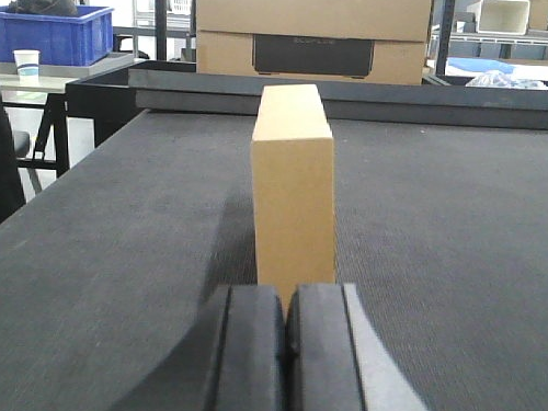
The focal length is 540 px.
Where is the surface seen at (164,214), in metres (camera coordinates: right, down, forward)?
(-0.122, 0.010, 0.609)

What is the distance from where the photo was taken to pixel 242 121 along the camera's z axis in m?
1.049

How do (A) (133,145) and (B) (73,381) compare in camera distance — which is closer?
(B) (73,381)

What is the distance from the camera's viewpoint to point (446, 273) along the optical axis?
1.666 feet

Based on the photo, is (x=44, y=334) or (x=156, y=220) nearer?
(x=44, y=334)

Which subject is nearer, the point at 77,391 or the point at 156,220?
the point at 77,391

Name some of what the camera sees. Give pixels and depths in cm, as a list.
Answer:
- package (293, 191): 34.5 cm

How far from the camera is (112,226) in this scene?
57.5 centimetres

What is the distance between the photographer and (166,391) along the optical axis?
8.1 cm

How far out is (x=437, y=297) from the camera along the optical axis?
468 millimetres

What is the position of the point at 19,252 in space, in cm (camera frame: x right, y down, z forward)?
(-23.7, 4.4, 51.3)

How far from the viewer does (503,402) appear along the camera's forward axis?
35.2 cm

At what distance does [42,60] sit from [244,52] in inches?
35.46

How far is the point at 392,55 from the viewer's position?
1.081 m

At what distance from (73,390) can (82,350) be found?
0.041 m

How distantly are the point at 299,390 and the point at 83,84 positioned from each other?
153.0 centimetres

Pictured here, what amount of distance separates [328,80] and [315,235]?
29.97 inches

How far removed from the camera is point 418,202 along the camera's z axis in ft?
2.223
